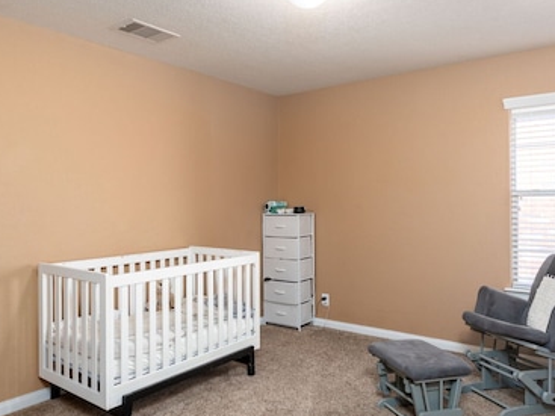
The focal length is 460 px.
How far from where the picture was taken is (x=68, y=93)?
2922mm

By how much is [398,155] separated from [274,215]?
1272mm

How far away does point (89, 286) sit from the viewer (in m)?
2.63

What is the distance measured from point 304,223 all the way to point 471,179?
150 centimetres

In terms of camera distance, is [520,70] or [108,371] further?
[520,70]

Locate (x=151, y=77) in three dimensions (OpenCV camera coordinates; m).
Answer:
(-0.99, -1.02, 3.51)

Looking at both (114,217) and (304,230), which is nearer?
(114,217)

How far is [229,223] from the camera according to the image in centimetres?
427

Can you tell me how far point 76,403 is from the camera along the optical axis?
8.93 feet

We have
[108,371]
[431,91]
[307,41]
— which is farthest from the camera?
[431,91]

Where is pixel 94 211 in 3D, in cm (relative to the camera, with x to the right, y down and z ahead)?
(-128, 2, 309)

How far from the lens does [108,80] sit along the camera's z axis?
125 inches

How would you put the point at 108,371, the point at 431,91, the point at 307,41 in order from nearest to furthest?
1. the point at 108,371
2. the point at 307,41
3. the point at 431,91

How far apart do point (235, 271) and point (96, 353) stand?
130 centimetres

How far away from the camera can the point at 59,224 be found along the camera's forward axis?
2.87 meters

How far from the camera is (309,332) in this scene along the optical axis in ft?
14.2

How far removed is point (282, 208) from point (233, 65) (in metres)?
1.54

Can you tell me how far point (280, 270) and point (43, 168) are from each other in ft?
7.87

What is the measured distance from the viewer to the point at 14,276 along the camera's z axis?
8.63 feet

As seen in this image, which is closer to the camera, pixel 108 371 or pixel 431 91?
pixel 108 371

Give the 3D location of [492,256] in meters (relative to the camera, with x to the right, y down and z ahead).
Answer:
(1.65, 0.37, 3.68)

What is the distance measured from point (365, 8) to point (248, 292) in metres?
1.98

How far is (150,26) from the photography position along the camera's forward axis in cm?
281
